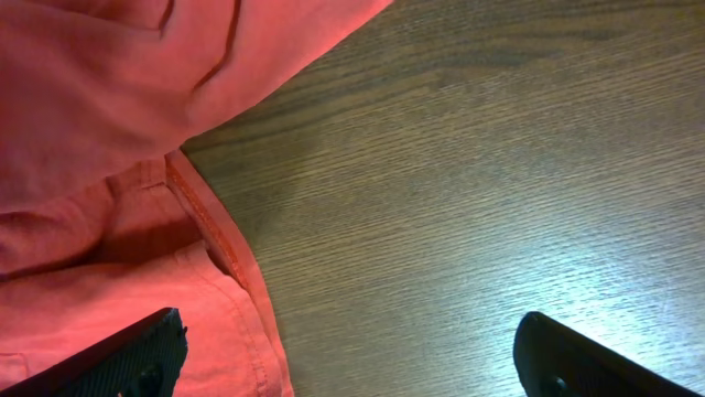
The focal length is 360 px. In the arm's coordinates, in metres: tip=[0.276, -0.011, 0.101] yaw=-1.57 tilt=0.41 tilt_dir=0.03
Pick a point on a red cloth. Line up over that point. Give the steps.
Red cloth: at (128, 73)
Spot straight below the gripper: (352, 253)
Gap right in the image ~ -0.126 m
Gap up in the image ~ 0.100 m
Image right, in the arm's axes = (cos(yaw), sin(yaw)) = (cos(-1.57), sin(-1.57)) = (0.001, -1.000)
Image up, in the arm's axes = (-sin(yaw), cos(yaw)) = (1.000, 0.001)
Move = gap right * image right + gap up * image up = -0.126 * (0.001, -1.000) + 0.100 * (1.000, 0.001) = (0.100, 0.126) m
New position = tip + move = (0.276, -0.011) + (0.100, 0.126) = (0.376, 0.115) m
Distance to move = sqrt(0.100**2 + 0.126**2) = 0.161 m
Lined up before moving (within 0.02 m)? 0.161 >= 0.02, so no
